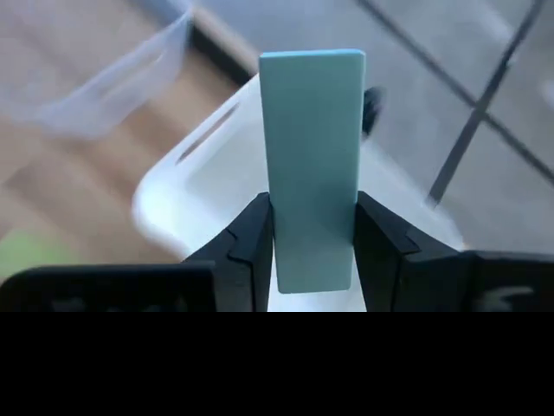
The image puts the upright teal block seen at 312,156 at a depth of 8.5 cm.
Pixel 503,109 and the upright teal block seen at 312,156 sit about 198.2 cm from each other.
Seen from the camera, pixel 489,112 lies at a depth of 154.4 cm.
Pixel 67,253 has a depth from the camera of 20.9 cm.
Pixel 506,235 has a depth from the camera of 134.8 cm.
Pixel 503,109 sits 159.3 cm from the camera.
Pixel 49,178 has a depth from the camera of 21.8 cm.
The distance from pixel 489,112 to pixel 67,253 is 189.8 cm.
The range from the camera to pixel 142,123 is 25.0 cm.
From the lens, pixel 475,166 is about 141.1 cm away.
